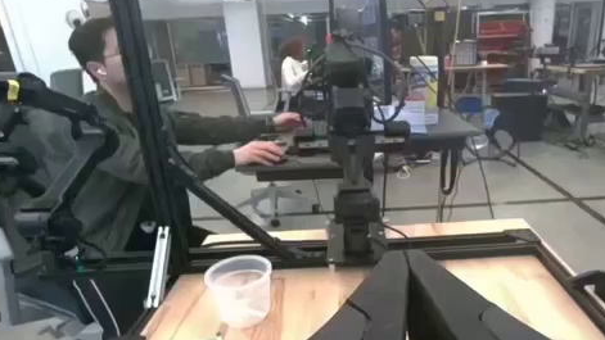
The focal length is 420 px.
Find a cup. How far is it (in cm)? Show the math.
Pixel: (236, 277)
Edge pixels: (237, 257), (237, 327)
Apparent span = 327 - 257 = 70 px
Actual span ≈ 11.5 cm
Distance = focal length · actual span / apparent span = 420 · 11.5 / 70 = 69.0 cm
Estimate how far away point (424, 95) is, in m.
1.460
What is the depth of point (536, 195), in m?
3.283
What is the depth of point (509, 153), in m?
3.992
